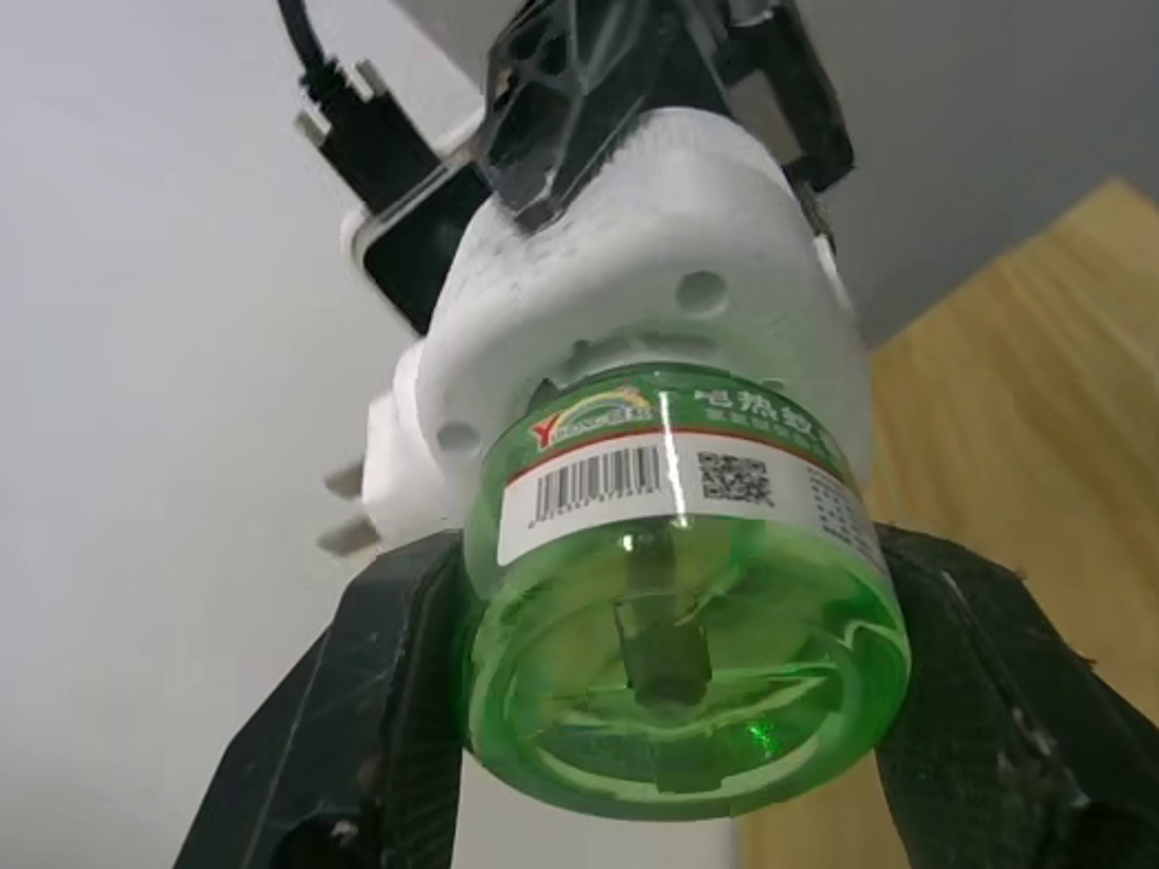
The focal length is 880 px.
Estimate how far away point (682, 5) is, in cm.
11.2
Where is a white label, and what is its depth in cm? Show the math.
Location: (649, 474)
Endpoints: (506, 496), (862, 503)
Size in pixels = sqrt((862 - 506)^2 + (503 - 496)^2) = 356 px
Actual size: about 3.2 cm
Depth = focal length * actual size / size in pixels = 880 * 3.2 / 356 = 7.9 cm
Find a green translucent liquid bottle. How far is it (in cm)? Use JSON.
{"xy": [688, 644], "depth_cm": 7.4}
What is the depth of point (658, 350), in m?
0.088
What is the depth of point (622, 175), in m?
0.099
